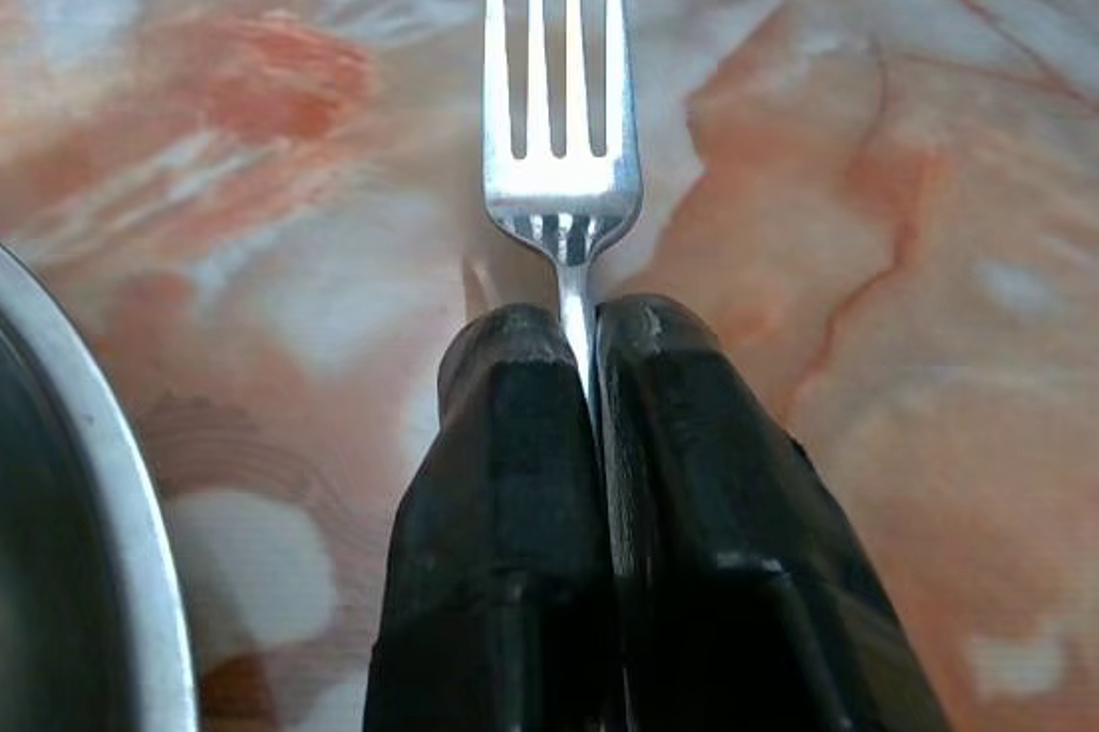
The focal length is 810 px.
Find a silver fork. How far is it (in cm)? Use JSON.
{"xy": [571, 203], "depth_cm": 12.6}
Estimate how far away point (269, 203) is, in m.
0.143
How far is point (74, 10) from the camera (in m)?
0.173
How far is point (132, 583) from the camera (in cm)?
7.8
